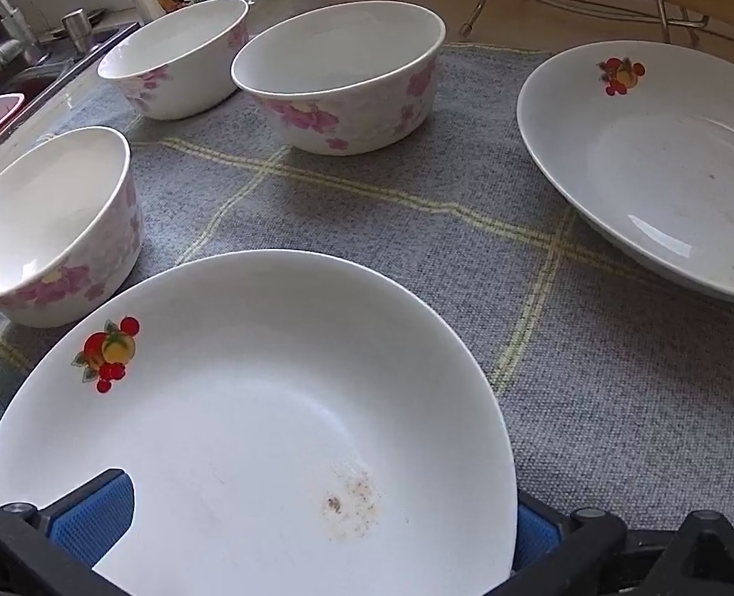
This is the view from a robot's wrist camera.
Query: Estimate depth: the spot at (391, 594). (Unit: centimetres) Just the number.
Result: 12.8
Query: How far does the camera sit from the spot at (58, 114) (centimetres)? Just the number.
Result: 41.2
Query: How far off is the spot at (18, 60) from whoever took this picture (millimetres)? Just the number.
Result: 560
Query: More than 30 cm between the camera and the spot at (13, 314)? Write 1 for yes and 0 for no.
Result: 0
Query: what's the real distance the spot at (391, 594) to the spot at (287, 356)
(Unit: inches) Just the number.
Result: 3.4
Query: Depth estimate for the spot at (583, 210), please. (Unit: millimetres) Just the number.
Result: 170
